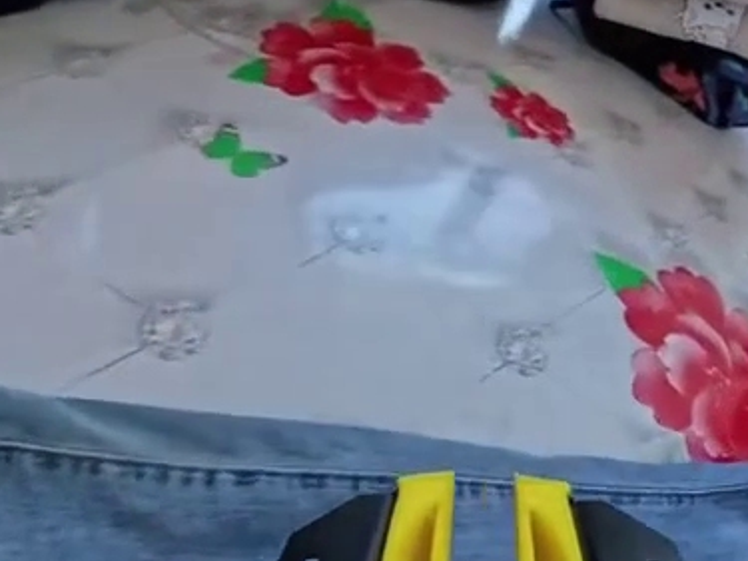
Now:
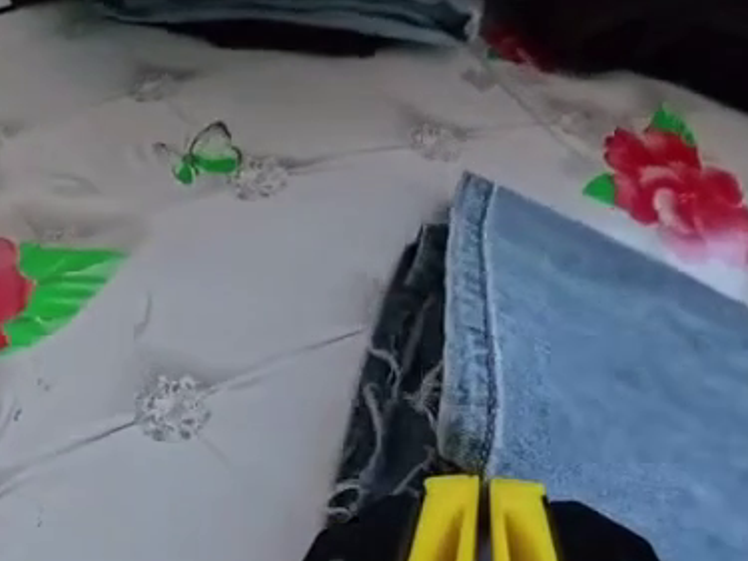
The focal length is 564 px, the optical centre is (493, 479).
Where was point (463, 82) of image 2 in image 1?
[122, 11]
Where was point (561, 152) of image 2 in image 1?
[210, 48]
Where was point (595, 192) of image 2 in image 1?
[244, 76]
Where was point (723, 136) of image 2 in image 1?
[406, 18]
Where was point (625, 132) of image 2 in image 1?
[288, 24]
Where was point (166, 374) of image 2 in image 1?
out of view
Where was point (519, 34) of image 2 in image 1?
out of view
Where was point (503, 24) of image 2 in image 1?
out of view
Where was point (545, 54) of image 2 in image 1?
out of view
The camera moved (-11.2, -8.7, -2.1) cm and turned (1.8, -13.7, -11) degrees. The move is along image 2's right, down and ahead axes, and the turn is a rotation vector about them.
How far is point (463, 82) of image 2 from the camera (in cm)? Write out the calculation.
Same point in image 1: (122, 11)
Lens distortion: too large to triangulate
Depth by eye ≈ 35.6 cm
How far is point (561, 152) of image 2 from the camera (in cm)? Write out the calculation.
Same point in image 1: (210, 48)
Lens distortion: too large to triangulate
Depth by eye ≈ 36.4 cm
